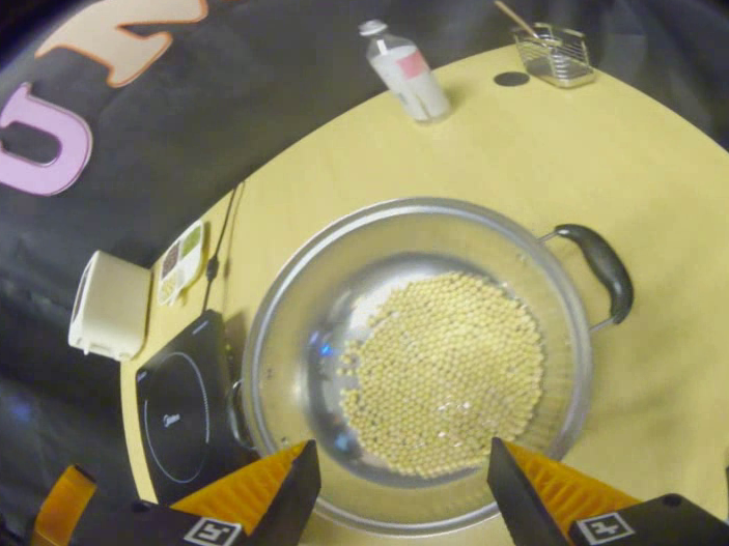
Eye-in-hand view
Please tell me the depth of the spot at (467,259) as seen from the camera. In inches, please.
10.3 inches
So how far away from us is the spot at (264,326) in this picture? In inches, please.
11.3 inches
Could you check if the spot at (160,248) is closer to the camera than 10 inches? True or false?
false
Can you tell how far the spot at (463,323) is from the camera? In inches, please.
10.4 inches
Which is further off, the spot at (661,432) or the spot at (586,517)?
the spot at (661,432)
How far back from the lens is the spot at (497,476)? In inches, please.
4.5 inches
